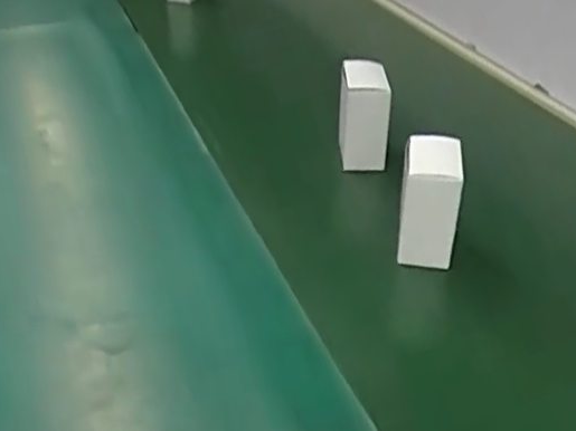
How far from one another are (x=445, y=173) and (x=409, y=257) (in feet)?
0.275

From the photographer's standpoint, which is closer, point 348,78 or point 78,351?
point 78,351

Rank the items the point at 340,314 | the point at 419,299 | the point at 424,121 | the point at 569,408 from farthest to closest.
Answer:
the point at 340,314
the point at 419,299
the point at 424,121
the point at 569,408

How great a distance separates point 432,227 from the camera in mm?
565

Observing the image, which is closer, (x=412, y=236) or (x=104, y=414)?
(x=104, y=414)

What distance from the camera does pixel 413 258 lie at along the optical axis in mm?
587

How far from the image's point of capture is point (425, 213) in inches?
21.96

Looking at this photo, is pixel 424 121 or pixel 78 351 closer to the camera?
pixel 78 351

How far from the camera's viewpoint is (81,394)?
0.464 metres

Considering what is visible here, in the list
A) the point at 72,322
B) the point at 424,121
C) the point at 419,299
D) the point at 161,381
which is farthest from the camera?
the point at 419,299

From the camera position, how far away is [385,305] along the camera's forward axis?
82.7 cm

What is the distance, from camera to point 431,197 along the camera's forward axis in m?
0.548

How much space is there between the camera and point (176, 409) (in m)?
0.453

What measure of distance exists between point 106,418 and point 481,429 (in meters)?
0.232

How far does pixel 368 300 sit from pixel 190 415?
41.4cm

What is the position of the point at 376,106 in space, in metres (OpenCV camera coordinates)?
(0.085, -0.105, 0.678)

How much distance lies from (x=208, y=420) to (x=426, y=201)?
23.8 cm

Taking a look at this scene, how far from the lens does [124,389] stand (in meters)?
0.466

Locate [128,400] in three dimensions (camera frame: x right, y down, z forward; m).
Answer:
(-0.106, 0.123, 0.458)

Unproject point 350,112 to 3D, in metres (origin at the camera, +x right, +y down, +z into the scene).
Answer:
(0.061, -0.100, 0.680)

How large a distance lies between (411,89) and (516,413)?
362mm

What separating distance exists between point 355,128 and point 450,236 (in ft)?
0.567

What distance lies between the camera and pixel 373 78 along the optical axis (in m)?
0.679
